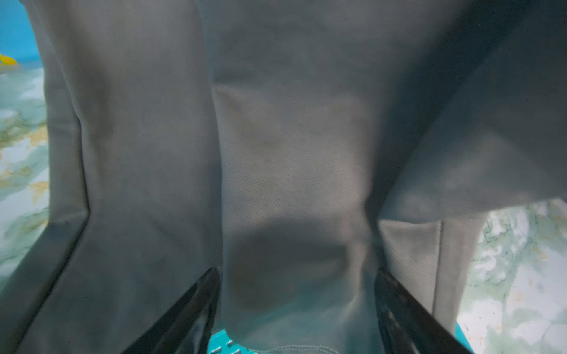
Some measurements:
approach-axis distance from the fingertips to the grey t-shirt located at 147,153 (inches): 2.2
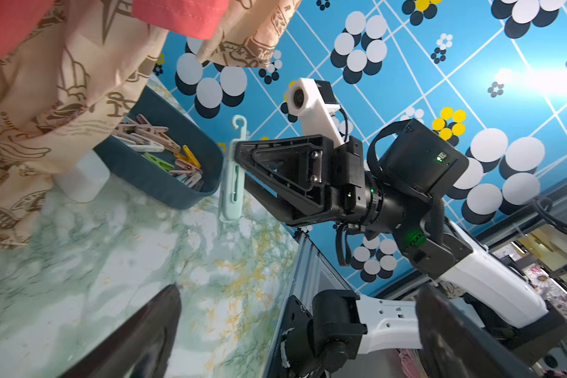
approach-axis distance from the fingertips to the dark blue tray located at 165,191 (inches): 10.6
